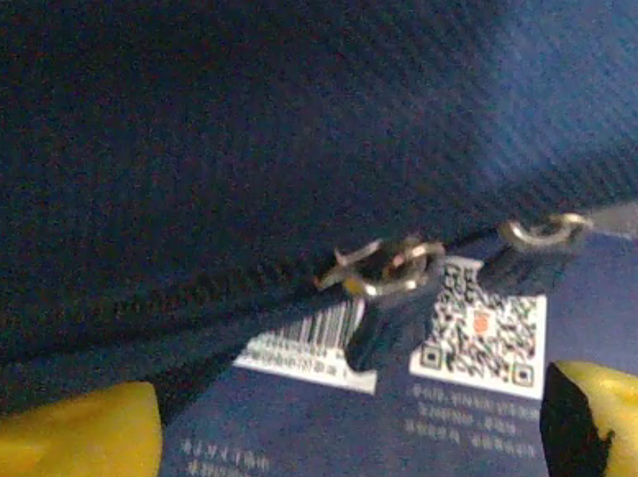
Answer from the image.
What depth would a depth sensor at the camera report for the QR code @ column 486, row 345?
Roughly 4.9 in.
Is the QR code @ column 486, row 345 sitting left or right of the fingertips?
The QR code @ column 486, row 345? right.
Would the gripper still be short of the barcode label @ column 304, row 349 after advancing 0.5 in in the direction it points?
Yes.
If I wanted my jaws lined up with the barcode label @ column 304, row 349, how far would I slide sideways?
Roughly 0.3 in to the left for the barcode label @ column 304, row 349.
